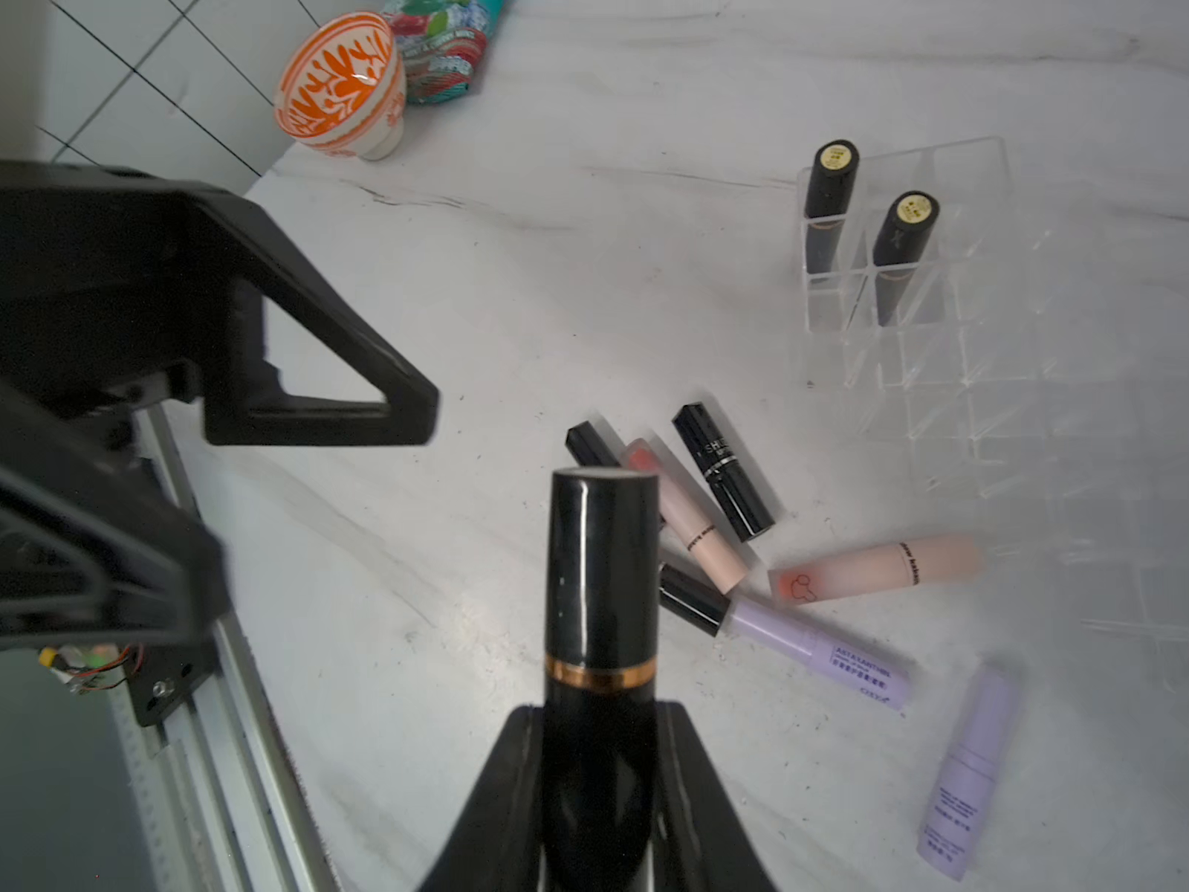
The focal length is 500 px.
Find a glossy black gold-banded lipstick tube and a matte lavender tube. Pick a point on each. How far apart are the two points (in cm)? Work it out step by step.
Glossy black gold-banded lipstick tube: at (599, 710), depth ≈ 8.0 cm
Matte lavender tube: at (832, 658), depth ≈ 23.4 cm
Gap in the image plane ≈ 12.3 cm
Depth gap = 23.4 - 8.0 = 15.4 cm
Straight-line distance = √(gap in the image plane² + depth gap²) = √(12.3² + 15.4²) = 19.7 cm
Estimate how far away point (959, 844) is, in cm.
21.3
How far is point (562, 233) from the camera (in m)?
0.366
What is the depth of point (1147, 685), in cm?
21.2
